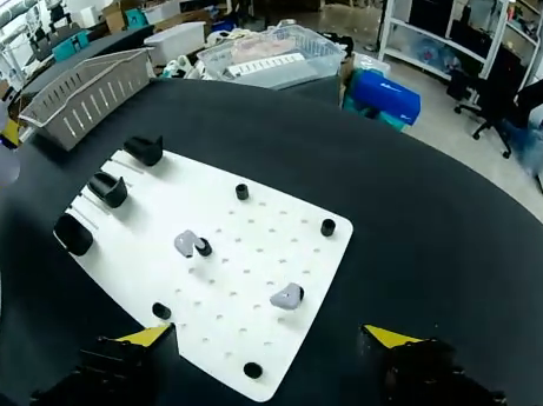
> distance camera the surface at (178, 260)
0.189 m
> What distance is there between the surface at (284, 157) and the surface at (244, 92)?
0.163 m
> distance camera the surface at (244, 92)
0.356 m
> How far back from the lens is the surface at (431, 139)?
1.496 m
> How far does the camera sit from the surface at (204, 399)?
0.130 m
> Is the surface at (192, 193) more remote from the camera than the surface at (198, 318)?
yes
